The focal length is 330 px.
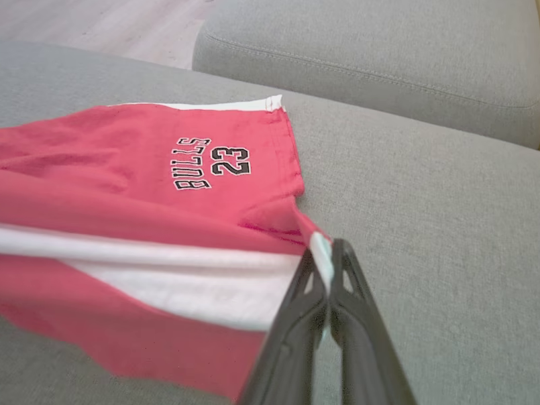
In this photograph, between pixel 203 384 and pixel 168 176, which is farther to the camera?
pixel 168 176

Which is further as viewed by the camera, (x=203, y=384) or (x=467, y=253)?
(x=467, y=253)

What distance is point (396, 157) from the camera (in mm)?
301

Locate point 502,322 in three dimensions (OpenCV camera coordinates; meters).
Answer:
(0.159, 0.082, 0.200)

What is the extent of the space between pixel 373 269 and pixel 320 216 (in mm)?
58

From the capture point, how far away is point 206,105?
1.151 ft

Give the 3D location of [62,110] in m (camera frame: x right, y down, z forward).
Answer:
(-0.198, -0.088, 0.356)

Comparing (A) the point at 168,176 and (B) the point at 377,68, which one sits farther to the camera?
(B) the point at 377,68

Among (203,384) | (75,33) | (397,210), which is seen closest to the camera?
(203,384)

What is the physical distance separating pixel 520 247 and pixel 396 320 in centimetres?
12.7

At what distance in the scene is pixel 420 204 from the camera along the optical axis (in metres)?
0.263

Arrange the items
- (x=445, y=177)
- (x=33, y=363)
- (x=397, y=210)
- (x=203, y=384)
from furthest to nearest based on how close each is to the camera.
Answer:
(x=445, y=177) > (x=397, y=210) > (x=33, y=363) > (x=203, y=384)

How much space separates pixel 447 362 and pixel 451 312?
3.3cm

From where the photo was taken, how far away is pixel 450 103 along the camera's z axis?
0.430 m

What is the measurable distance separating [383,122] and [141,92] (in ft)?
0.834

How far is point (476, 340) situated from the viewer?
0.195 m

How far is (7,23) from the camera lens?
1.293 m

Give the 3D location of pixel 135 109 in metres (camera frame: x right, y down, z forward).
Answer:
(-0.120, -0.084, 0.330)

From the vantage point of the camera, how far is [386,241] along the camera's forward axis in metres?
0.242

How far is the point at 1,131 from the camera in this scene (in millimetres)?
313

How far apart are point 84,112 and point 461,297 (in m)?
0.351

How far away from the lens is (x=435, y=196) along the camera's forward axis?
0.268m

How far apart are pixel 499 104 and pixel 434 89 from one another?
0.091 m
